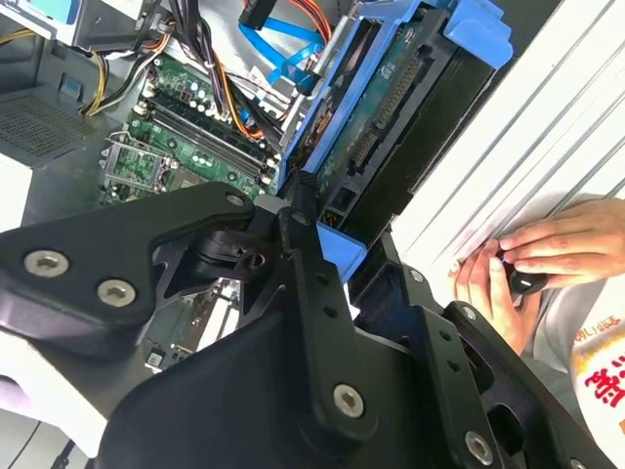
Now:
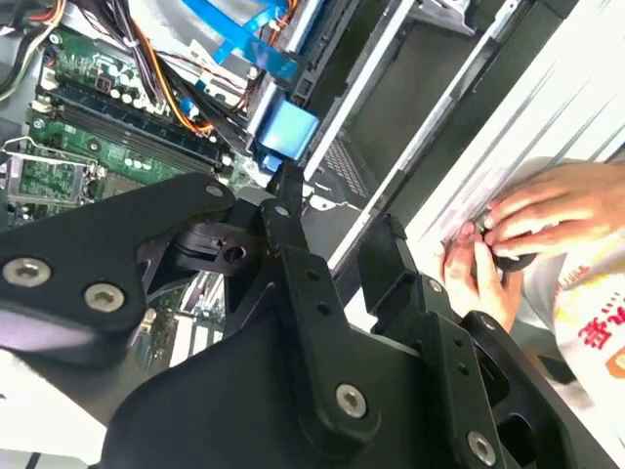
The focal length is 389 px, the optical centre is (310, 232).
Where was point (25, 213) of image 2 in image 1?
[114, 191]
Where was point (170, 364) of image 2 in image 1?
[204, 332]
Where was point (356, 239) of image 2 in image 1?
hidden
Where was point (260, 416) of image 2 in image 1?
on the gripper
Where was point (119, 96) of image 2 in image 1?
[196, 106]
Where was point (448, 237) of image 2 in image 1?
[465, 256]
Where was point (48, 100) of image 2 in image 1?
[145, 105]
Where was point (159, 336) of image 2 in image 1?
[198, 308]
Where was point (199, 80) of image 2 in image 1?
[255, 97]
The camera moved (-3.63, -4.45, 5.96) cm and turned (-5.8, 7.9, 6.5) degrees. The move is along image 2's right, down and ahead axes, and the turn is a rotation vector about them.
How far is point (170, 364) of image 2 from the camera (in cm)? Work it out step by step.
In image 1: (204, 332)
Lens distortion: small
Without the rotation = (204, 332) rotated by (5.8, -7.9, -6.5) degrees = (157, 309)
Shift in y = 309 - 364 = -55 px
Pixels from centre = 309 - 232 = 77 px
Depth = (focal length · move down - pixels from centre · move ahead) / shift = (389 · (-4.45) - 77 · 5.96) / (-55) = (-1731.05 - 458.92) / (-55) = -2189.97 / (-55) = 39.8 cm
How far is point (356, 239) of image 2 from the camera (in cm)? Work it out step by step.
In image 1: hidden, so can't triangulate
Depth ≈ 23.7 cm
